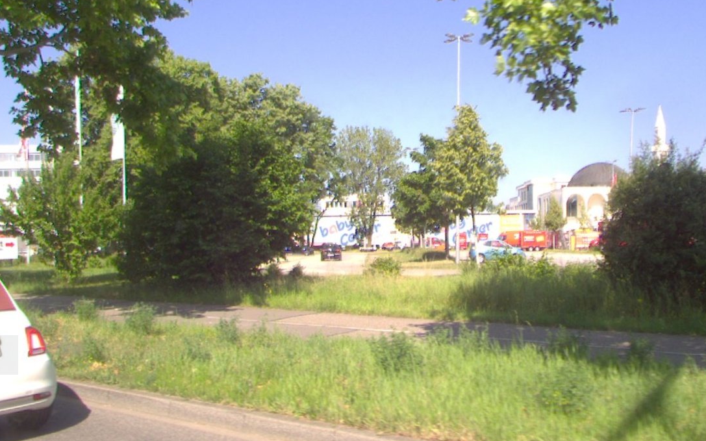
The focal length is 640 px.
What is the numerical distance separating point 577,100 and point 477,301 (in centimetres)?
835

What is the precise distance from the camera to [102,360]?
8118mm

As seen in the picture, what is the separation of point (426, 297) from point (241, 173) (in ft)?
23.4

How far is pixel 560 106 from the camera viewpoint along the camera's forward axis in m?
6.74

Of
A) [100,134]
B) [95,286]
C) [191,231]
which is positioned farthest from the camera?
[100,134]

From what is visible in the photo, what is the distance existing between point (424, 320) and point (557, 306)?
9.22 ft

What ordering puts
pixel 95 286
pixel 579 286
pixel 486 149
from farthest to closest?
pixel 95 286 → pixel 486 149 → pixel 579 286

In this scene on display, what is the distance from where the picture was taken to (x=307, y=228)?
2012 cm

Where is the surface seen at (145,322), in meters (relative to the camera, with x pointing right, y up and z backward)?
(-3.57, -1.71, -11.23)

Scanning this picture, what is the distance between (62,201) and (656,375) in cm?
2325

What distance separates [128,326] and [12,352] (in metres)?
6.74

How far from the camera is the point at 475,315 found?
43.3 feet

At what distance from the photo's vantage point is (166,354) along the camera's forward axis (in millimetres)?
8459

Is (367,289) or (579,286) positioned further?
(367,289)

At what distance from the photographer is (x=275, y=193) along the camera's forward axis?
19581 mm

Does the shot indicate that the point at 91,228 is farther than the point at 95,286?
Yes

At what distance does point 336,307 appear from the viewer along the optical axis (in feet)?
49.7

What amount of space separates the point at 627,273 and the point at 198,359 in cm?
890

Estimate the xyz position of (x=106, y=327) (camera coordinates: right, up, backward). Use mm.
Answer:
(-4464, -1877, -11813)

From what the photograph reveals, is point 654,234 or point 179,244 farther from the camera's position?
point 179,244

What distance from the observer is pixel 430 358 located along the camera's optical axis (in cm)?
663

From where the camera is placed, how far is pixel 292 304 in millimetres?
16136

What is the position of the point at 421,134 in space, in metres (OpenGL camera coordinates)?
(4.36, 5.18, -39.95)
